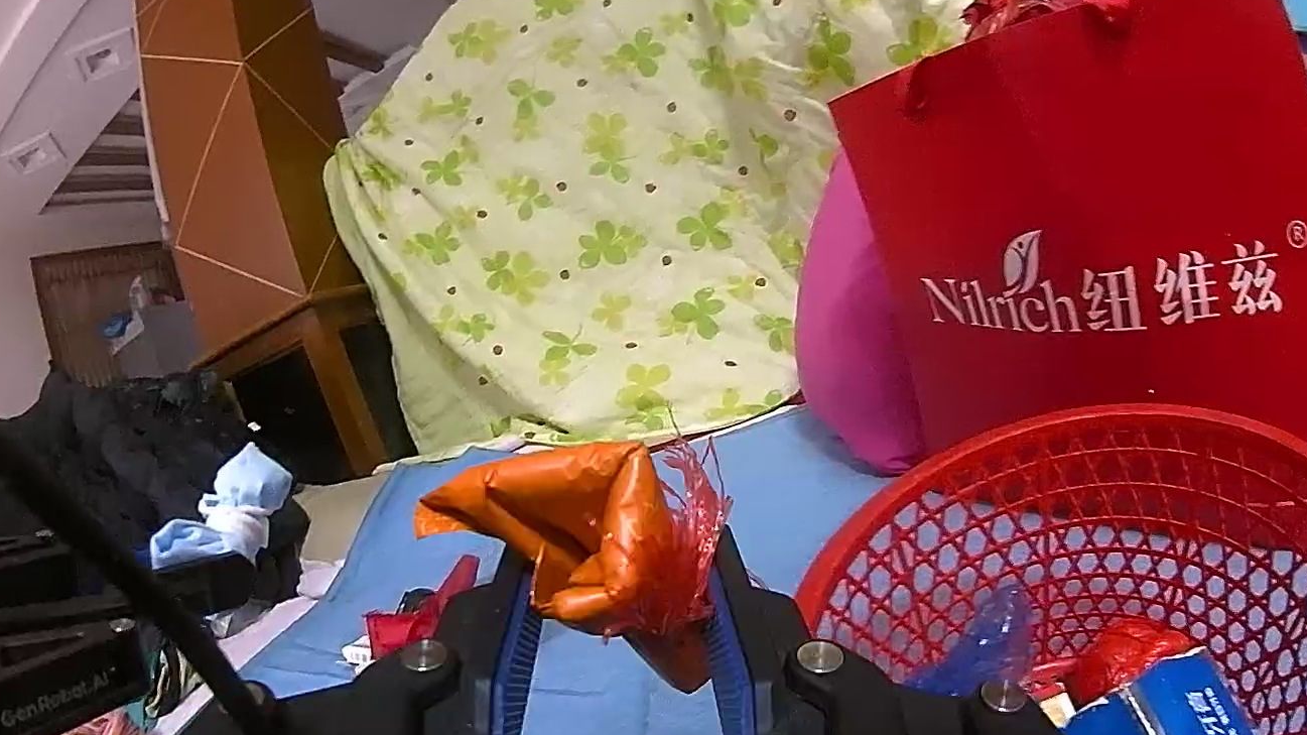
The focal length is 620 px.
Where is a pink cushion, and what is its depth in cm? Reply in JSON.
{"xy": [858, 388], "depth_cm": 55.7}
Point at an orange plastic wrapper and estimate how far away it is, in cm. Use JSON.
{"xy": [623, 553], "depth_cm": 10.1}
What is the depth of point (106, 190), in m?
3.47
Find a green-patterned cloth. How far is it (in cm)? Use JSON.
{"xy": [572, 207], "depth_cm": 119.7}
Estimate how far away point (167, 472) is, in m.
0.71
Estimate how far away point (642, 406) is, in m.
1.04
